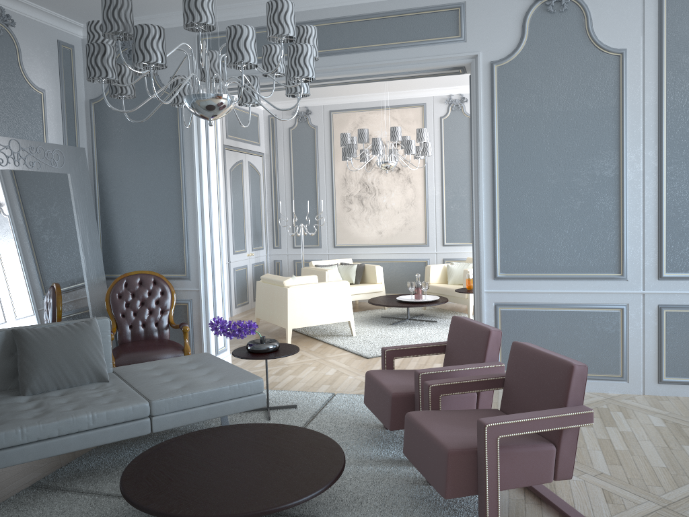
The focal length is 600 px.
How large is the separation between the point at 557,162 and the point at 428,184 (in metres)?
3.87

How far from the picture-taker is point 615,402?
3.68 meters

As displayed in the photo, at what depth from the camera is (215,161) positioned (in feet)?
15.6

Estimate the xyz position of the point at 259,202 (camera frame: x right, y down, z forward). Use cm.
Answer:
(-116, -62, 810)

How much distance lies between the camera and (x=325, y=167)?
8057 mm

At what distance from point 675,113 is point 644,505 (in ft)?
7.83

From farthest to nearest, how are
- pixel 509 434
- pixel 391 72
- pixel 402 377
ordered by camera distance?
1. pixel 391 72
2. pixel 402 377
3. pixel 509 434

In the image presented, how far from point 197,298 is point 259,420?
1404 mm

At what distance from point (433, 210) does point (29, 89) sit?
16.1 feet

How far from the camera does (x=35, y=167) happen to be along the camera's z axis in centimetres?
417

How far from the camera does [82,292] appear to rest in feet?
14.7

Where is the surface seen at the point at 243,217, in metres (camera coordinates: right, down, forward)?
(-1.29, -0.39, 7.60)

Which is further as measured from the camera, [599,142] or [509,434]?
[599,142]

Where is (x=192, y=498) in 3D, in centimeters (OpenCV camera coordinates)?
(-54, 88, 210)

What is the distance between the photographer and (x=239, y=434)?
2.70 metres

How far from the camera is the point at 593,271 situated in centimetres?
384

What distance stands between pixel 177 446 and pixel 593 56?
3302 mm

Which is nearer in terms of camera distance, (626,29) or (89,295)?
(626,29)

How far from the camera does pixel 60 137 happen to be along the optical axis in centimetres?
449

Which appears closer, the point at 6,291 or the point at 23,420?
the point at 23,420

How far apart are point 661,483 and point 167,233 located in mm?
3627

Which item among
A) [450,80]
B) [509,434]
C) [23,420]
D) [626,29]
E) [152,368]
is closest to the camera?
[509,434]

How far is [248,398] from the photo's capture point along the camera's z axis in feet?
10.1
